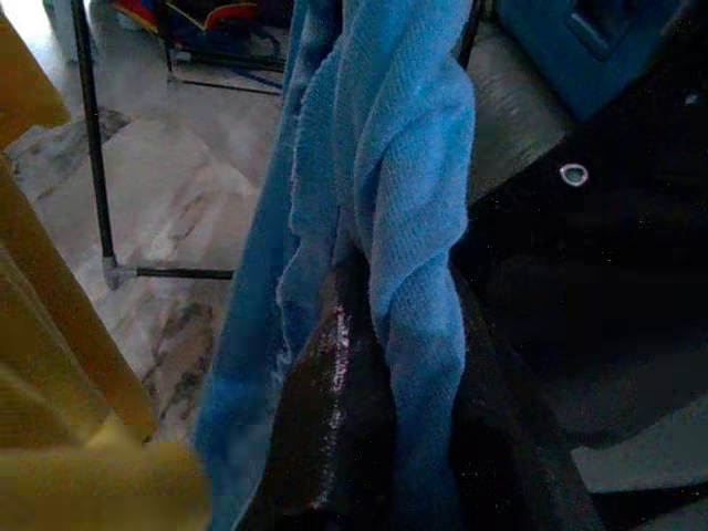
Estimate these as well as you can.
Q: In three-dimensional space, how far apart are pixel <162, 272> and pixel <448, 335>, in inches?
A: approximately 33.9 inches
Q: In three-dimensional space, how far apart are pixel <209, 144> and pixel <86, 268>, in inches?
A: approximately 16.8 inches
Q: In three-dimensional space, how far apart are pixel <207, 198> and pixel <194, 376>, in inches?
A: approximately 16.0 inches
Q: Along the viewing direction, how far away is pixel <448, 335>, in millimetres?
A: approximately 58 millimetres
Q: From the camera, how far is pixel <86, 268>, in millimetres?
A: approximately 811 millimetres
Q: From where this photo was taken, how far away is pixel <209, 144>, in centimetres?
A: approximately 108.8 centimetres
